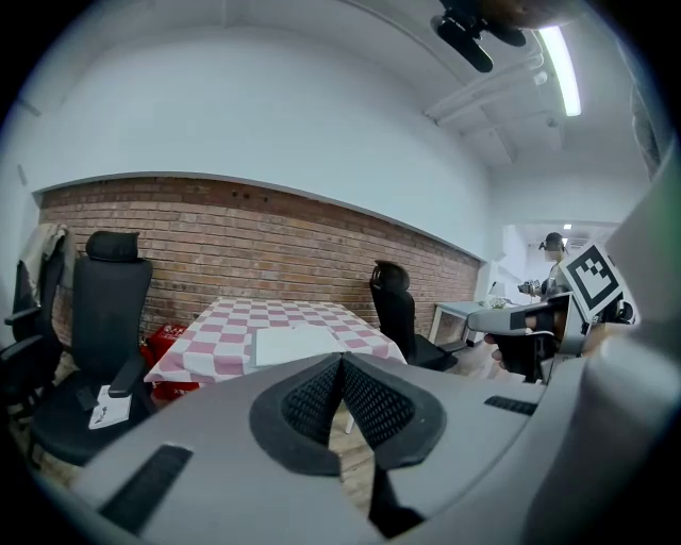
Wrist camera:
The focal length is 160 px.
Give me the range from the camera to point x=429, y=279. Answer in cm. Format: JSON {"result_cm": 158.3}
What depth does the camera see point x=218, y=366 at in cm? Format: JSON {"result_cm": 35.4}
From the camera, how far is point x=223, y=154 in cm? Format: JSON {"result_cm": 63.9}
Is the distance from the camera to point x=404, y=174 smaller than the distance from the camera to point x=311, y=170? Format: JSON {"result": false}
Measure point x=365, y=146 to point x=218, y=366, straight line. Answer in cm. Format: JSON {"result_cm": 142.1}
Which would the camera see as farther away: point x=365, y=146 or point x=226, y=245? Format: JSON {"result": "point x=365, y=146"}
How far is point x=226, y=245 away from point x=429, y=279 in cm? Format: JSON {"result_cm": 180.0}
